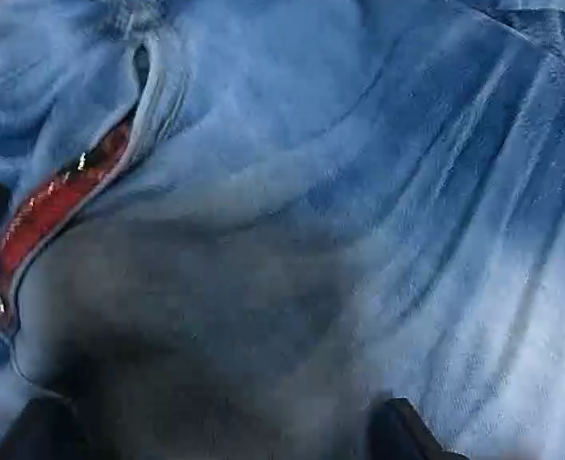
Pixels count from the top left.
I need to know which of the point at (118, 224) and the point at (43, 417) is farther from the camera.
point at (118, 224)

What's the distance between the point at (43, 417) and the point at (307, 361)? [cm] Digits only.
5.8

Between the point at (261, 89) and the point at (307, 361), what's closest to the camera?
point at (307, 361)

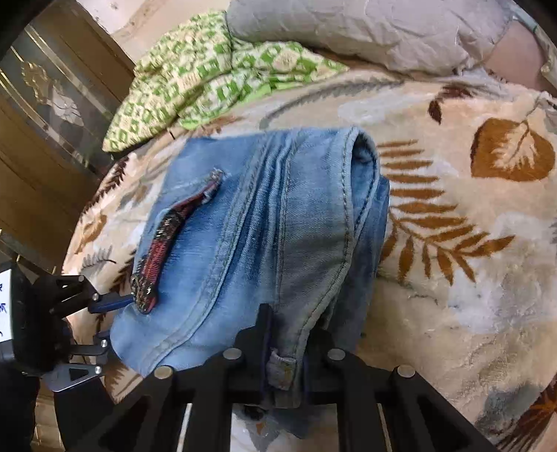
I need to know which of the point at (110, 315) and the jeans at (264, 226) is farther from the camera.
point at (110, 315)

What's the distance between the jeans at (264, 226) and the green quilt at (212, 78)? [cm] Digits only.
42.9

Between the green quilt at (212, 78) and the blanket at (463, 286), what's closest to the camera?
blanket

